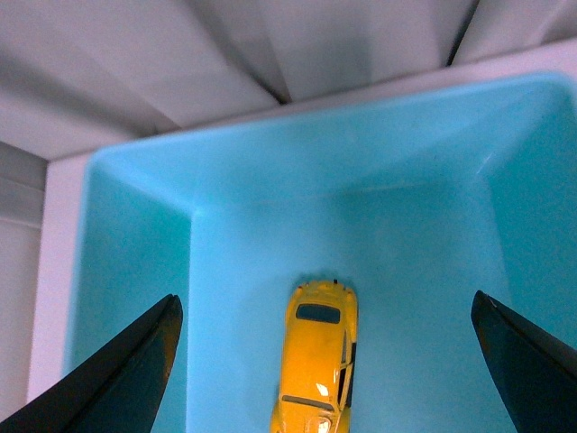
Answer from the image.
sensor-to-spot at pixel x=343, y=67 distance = 243 millimeters.
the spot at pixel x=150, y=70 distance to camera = 213 millimeters.
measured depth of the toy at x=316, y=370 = 201 millimeters.
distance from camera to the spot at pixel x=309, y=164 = 218 millimeters.
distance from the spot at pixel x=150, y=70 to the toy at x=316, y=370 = 199 millimeters.
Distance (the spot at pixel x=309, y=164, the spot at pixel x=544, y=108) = 118 millimeters.
